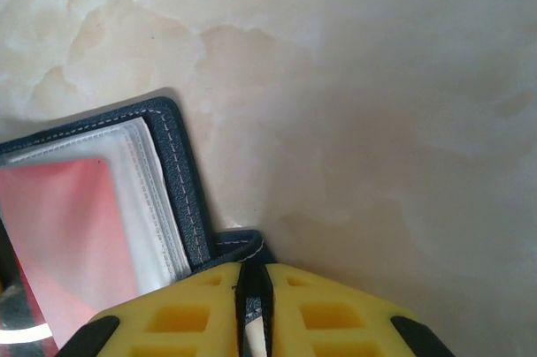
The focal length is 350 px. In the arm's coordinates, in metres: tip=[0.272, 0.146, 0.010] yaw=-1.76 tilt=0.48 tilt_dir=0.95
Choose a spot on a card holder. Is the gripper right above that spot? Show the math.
Card holder: pixel (179, 163)
Where the gripper would land: (256, 280)
Gap right in the image ≈ -0.022 m
Gap up in the image ≈ 0.030 m
Image right, in the arm's axes = (cos(yaw), sin(yaw)) = (cos(-1.76), sin(-1.76)) = (-0.188, -0.982)
Image up, in the arm's axes = (-sin(yaw), cos(yaw)) = (0.982, -0.188)
Move = gap right × image right + gap up × image up = -0.022 × (-0.188, -0.982) + 0.030 × (0.982, -0.188) = (0.034, 0.016) m
Target = tip + move = (0.272, 0.146) + (0.034, 0.016) = (0.306, 0.162) m
Distance to move = √(0.034² + 0.016²) = 0.038 m
Lined up (within 0.02 m)? 0.038 ≥ 0.02, so no
